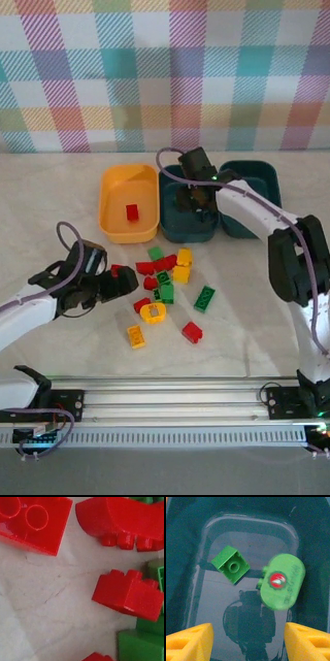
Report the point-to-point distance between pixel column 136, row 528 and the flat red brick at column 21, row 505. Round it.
7 cm

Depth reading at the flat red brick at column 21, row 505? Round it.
13 cm

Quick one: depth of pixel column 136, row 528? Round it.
15 cm

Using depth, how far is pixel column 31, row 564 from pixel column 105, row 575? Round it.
5 cm

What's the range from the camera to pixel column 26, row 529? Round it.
13 cm

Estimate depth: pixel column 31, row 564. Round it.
15 cm

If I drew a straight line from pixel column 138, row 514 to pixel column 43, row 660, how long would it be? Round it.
11 cm

